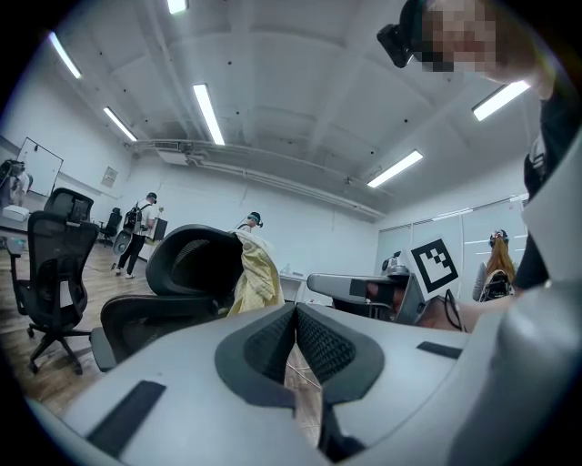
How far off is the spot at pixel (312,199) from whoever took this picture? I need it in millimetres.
About 3723 millimetres.

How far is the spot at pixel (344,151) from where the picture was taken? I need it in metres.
About 2.941 metres.

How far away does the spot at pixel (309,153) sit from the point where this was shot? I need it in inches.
About 129.2 inches.

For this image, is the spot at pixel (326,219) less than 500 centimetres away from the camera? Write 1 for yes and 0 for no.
1

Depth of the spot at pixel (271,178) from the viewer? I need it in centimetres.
About 313.3 centimetres.

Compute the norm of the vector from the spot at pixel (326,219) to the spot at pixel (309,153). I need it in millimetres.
About 1841 millimetres.

